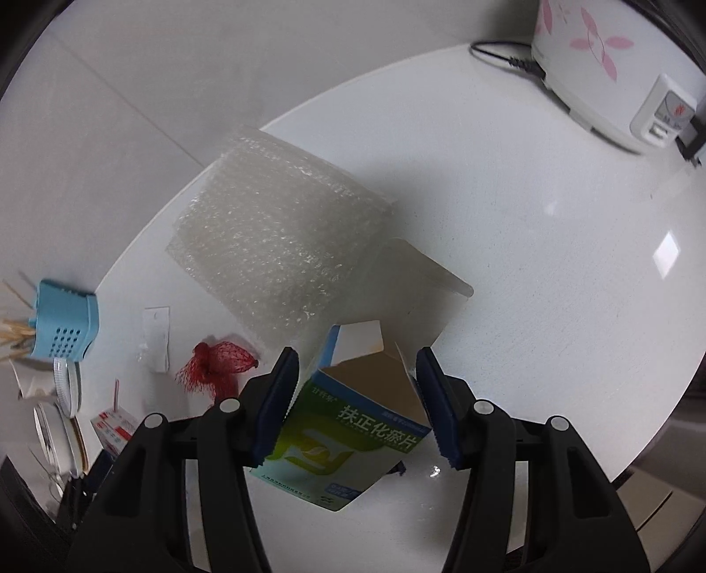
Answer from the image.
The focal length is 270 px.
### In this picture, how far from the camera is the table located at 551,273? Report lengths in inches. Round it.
7 in

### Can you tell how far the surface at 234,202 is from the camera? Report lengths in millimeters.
260 mm

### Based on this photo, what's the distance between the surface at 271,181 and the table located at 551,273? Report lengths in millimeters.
276 mm

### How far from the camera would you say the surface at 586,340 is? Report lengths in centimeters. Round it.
17 cm

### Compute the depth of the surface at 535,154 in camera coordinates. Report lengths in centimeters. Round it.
20 cm

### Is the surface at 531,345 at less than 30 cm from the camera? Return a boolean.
true

